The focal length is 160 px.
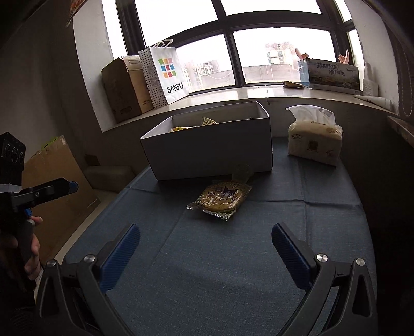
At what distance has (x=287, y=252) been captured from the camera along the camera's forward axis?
80 mm

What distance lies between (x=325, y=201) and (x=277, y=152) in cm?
20.2

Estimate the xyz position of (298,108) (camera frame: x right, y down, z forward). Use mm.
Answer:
(227, -169, 305)

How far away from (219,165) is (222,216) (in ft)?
0.453

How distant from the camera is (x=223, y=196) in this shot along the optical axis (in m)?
0.275

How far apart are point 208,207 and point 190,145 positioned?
141 mm

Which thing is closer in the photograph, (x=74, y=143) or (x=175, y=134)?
(x=175, y=134)

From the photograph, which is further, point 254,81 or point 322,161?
point 254,81

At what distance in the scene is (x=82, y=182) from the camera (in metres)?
0.747

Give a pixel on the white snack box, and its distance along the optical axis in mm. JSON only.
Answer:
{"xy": [212, 147], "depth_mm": 323}

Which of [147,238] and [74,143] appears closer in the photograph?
[147,238]

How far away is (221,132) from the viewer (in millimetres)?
301

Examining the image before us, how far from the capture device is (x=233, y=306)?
0.139 metres

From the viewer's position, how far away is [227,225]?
9.66 inches

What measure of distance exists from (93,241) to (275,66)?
3.913 ft

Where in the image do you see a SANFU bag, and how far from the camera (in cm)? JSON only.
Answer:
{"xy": [169, 74], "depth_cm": 83.9}

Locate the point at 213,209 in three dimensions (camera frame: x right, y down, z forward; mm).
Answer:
(15, 51, 259)

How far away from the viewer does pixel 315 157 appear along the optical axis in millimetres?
306

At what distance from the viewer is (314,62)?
44.6 cm
